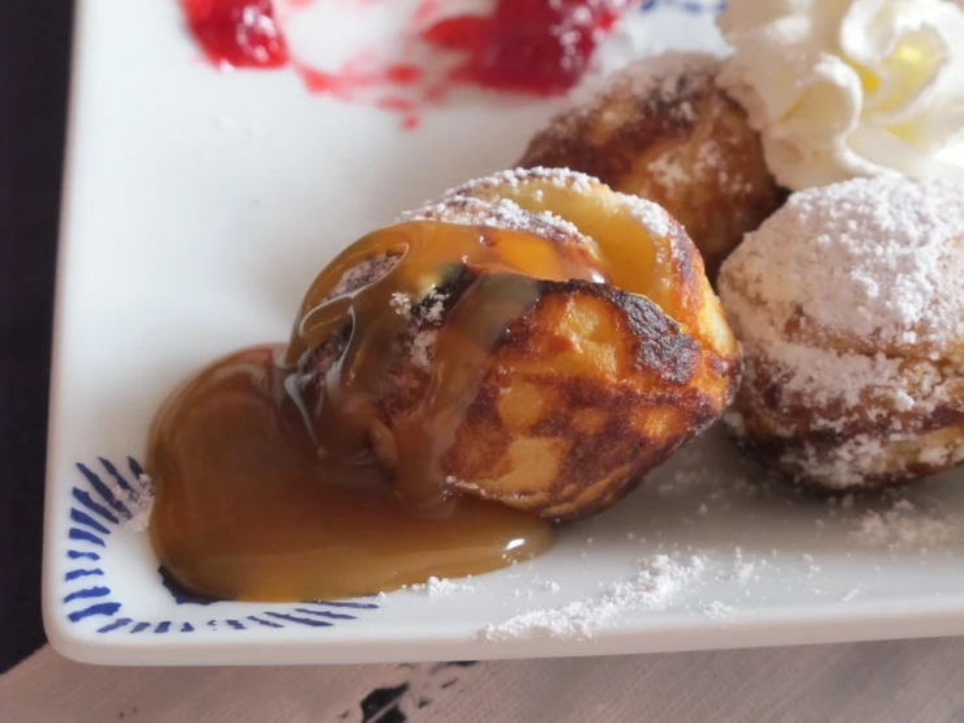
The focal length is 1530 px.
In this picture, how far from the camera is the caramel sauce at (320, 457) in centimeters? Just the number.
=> 16.1
